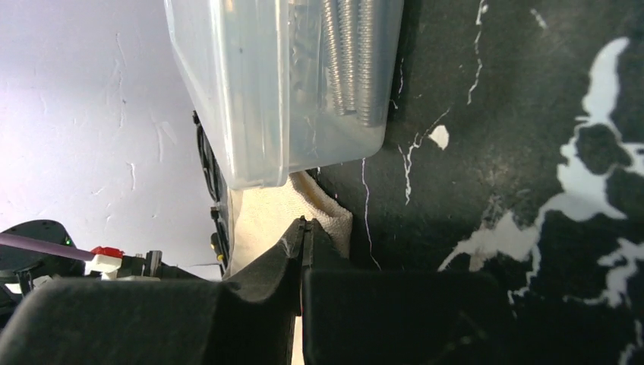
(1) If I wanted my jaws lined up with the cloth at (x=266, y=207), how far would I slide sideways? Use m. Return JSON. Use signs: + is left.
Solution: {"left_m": 0.024}
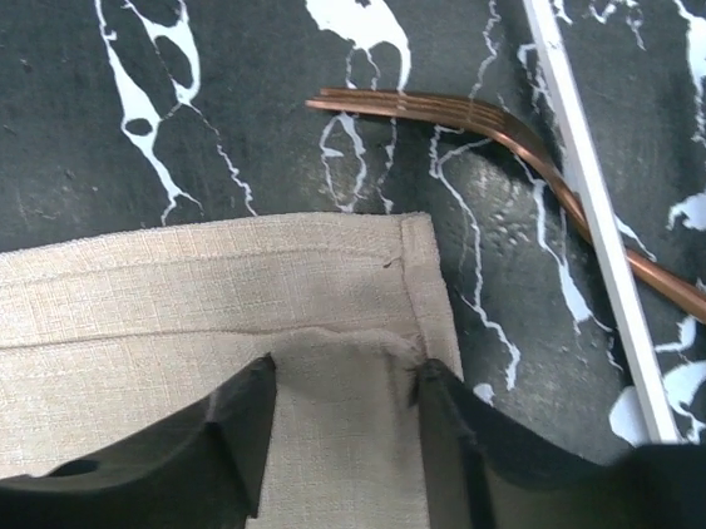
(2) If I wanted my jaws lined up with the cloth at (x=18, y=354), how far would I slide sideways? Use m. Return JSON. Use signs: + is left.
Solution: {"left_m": 0.097}
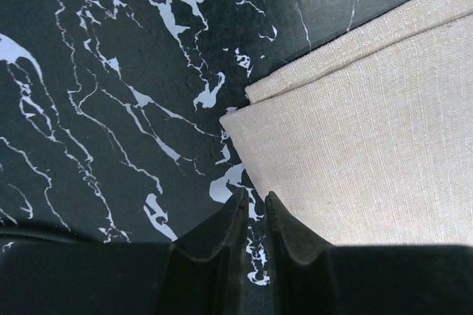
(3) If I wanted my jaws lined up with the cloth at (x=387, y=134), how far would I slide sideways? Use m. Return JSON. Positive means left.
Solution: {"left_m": -0.071}
